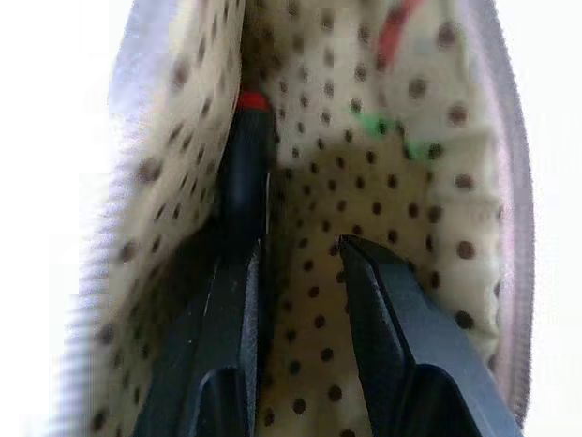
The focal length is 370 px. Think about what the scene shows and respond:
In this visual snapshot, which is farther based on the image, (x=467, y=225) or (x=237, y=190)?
(x=237, y=190)

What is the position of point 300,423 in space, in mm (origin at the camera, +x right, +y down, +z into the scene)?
(2, 48, 87)

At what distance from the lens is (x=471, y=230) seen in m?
0.069

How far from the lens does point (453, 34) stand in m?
0.063

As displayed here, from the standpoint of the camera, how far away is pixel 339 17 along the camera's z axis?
9.4 cm

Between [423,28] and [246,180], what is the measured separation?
6.4 cm

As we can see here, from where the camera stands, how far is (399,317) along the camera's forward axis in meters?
0.064

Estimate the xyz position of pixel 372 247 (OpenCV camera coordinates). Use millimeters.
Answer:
(18, 6, 84)

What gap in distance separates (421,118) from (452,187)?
0.015 meters

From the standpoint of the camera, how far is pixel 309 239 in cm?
11.6

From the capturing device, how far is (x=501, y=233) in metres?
0.067

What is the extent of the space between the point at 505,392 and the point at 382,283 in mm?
30

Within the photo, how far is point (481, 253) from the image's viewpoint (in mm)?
68

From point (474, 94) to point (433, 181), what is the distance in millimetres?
18

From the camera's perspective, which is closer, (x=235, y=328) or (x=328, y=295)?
(x=235, y=328)

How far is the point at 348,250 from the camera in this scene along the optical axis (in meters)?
0.087

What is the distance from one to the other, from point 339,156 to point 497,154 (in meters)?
0.049

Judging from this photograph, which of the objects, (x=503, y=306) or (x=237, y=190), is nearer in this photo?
(x=503, y=306)

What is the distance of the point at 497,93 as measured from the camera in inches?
2.48

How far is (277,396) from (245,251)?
4.1 cm

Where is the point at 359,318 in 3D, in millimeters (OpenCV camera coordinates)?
(15, 21, 79)
